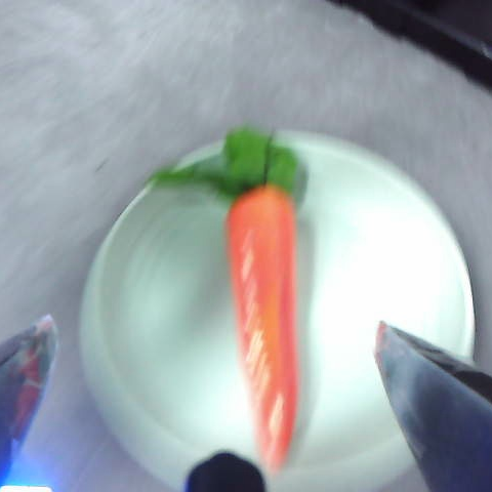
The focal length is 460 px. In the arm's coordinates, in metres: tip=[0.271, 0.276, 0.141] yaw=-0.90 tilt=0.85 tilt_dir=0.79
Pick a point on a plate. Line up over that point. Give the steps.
Plate: at (379, 256)
Going straight down, the gripper lands at: (246, 398)
Offset right in the picture ≈ 0.078 m
Offset up in the picture ≈ 0.076 m
Picture right, in the arm's axes = (cos(yaw), sin(yaw)) = (cos(-0.90), sin(-0.90)) = (0.622, -0.783)
Picture up, in the arm's axes = (-sin(yaw), cos(yaw)) = (0.783, 0.622)
Move = offset right × picture right + offset up × picture up = 0.078 × (0.622, -0.783) + 0.076 × (0.783, 0.622) = (0.108, -0.014) m
Target = tip + move = (0.271, 0.276) + (0.108, -0.014) = (0.379, 0.262) m
Length of the move = √(0.108² + (-0.014)²) = 0.109 m
Lined up already (within 0.02 m)? 0.109 ≥ 0.02, so no
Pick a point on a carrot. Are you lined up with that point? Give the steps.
Carrot: at (254, 178)
Going straight down, the gripper lands at: (246, 398)
Offset right in the picture ≈ 0.010 m
Offset up in the picture ≈ 0.115 m
Picture right, in the arm's axes = (cos(yaw), sin(yaw)) = (cos(-0.90), sin(-0.90)) = (0.622, -0.783)
Picture up, in the arm's axes = (-sin(yaw), cos(yaw)) = (0.783, 0.622)
Move = offset right × picture right + offset up × picture up = 0.010 × (0.622, -0.783) + 0.115 × (0.783, 0.622) = (0.096, 0.064) m
Target = tip + move = (0.271, 0.276) + (0.096, 0.064) = (0.367, 0.340) m
Length of the move = √(0.096² + 0.064²) = 0.115 m
Lined up (within 0.02 m)? 0.115 ≥ 0.02, so no
